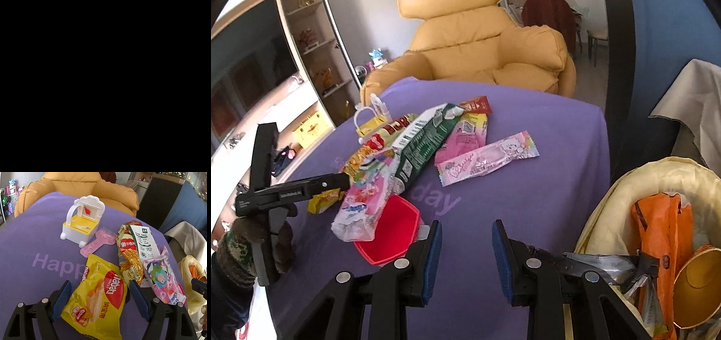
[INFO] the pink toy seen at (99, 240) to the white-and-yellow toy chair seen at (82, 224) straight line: 2 inches
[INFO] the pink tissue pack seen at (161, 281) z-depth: 5 inches
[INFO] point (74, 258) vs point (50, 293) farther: point (74, 258)
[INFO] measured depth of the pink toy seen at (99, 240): 8 inches
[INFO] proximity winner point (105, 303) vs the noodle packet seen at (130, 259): point (105, 303)
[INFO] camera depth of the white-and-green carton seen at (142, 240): 8 inches
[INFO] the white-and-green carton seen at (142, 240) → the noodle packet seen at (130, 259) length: 4 inches
